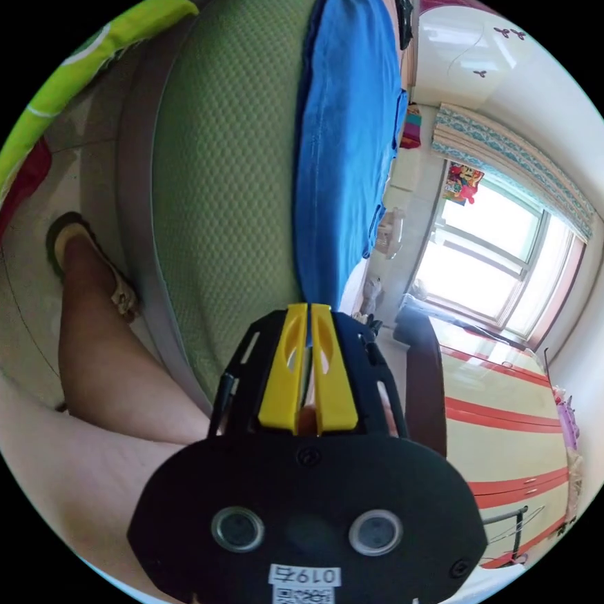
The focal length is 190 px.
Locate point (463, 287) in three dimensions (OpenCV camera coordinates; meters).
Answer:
(2.493, -0.246, 2.384)

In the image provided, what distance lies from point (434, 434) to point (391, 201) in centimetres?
238.6

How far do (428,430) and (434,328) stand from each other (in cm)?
112.0

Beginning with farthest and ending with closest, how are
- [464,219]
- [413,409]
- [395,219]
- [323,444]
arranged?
1. [464,219]
2. [413,409]
3. [395,219]
4. [323,444]

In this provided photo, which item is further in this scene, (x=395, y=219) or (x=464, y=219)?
(x=464, y=219)

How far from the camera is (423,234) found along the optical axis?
6.795ft

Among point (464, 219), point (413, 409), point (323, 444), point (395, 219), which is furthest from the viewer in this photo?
point (464, 219)

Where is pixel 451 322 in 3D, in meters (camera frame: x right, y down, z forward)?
(1.893, 0.239, 2.015)

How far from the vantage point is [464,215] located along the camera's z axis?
190.2 centimetres

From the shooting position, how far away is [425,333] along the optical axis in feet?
6.582

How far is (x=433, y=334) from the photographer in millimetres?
1775

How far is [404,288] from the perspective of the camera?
2497 mm

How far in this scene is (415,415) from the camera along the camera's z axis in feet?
4.750

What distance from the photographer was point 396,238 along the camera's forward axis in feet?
4.011

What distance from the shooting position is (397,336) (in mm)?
2558

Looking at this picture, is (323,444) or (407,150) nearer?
(323,444)

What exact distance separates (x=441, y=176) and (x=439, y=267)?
129.1 cm

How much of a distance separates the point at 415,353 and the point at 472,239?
1810mm

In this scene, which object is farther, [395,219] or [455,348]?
[455,348]

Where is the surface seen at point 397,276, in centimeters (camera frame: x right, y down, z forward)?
(129.4, -35.5, 244.9)

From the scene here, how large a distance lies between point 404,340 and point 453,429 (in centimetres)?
162.4

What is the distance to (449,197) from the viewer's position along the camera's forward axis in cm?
181.0

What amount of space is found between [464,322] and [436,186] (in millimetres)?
1735
